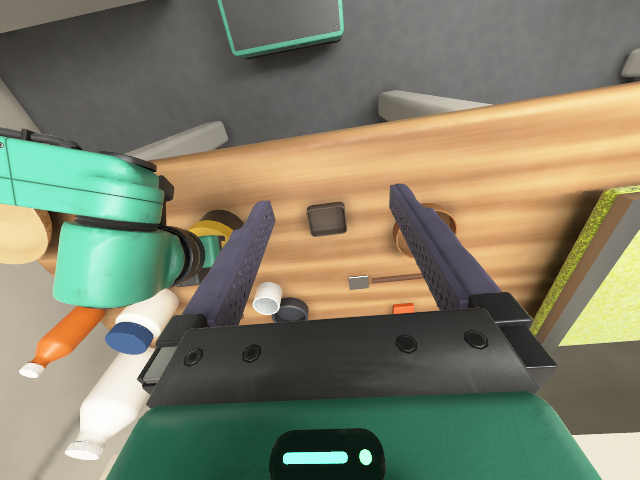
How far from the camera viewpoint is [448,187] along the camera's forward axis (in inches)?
18.44

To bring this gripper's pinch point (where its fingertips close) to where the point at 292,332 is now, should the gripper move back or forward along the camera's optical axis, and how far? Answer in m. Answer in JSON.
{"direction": "back", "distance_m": 0.104}

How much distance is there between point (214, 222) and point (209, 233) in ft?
0.088

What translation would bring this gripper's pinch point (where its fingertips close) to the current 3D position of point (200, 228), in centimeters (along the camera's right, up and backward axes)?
(-22.2, -0.5, -26.3)

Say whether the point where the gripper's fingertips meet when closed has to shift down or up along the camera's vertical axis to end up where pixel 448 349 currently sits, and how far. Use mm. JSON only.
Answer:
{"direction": "down", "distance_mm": 49}

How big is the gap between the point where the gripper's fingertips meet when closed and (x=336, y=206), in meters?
0.305

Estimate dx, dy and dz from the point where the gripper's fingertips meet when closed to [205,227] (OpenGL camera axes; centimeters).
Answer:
(-21.3, -0.3, -26.4)

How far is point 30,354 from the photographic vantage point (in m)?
1.072

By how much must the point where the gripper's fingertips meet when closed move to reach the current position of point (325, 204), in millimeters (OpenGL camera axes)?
(4, 46, -314)

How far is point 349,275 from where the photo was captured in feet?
1.968

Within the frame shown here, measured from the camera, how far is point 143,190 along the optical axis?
192mm

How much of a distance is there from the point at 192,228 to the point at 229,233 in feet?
0.208

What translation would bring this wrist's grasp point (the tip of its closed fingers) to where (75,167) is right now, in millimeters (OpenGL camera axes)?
(-189, 29, -11)

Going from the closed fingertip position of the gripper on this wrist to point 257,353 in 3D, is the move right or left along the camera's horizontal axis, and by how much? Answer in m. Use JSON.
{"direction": "left", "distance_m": 0.022}

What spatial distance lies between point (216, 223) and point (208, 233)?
0.026 metres

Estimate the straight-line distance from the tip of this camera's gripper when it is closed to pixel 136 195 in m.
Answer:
0.154

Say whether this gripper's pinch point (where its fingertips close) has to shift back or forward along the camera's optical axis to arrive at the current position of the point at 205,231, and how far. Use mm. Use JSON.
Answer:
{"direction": "forward", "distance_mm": 264}

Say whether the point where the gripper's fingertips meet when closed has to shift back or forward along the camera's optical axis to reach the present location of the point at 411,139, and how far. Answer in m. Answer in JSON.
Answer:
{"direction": "forward", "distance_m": 0.253}

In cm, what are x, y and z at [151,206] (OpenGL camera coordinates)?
(-14.1, 2.8, -20.0)

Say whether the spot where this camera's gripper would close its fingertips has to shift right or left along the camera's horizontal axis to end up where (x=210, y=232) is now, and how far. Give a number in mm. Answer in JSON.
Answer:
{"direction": "left", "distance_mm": 205}
